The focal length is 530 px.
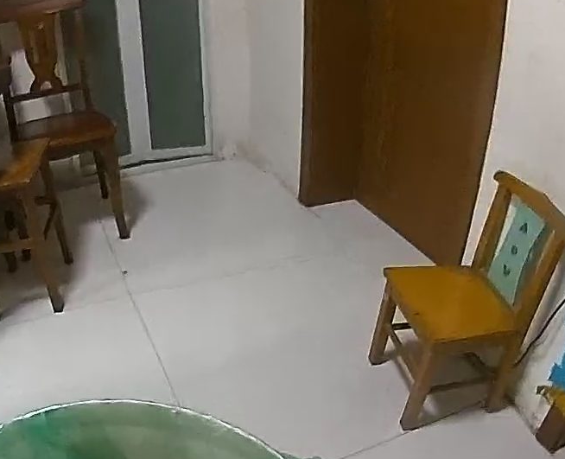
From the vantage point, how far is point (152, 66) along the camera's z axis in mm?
2253

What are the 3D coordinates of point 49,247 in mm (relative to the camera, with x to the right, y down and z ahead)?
(-782, 39, 1686)

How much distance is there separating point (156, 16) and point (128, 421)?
220.2 cm

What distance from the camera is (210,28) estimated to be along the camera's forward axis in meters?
2.231

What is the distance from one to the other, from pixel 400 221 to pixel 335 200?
33.3cm

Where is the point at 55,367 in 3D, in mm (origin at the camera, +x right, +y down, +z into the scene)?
(-581, 342, 1242)

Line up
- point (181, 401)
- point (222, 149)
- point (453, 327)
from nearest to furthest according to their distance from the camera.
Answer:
point (453, 327) < point (181, 401) < point (222, 149)

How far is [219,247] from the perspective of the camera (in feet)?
5.856

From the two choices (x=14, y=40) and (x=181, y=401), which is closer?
(x=181, y=401)

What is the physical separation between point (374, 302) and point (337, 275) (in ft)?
0.576

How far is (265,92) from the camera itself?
7.321ft

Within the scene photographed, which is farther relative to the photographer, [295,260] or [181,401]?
[295,260]

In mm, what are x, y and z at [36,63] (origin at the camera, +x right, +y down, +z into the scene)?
(-896, -682, 1824)

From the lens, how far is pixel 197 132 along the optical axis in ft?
8.119

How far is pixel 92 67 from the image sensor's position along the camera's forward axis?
84.62 inches

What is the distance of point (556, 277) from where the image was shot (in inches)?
41.06

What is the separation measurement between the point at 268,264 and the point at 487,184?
76.8 cm

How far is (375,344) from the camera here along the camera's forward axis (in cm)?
127.9

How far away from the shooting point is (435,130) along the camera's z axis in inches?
63.40

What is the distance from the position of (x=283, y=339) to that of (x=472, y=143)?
30.77 inches

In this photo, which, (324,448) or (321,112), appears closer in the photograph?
(324,448)

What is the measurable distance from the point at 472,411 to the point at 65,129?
154.1 centimetres

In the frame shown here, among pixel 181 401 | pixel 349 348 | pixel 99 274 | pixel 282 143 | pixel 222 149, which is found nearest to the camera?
pixel 181 401
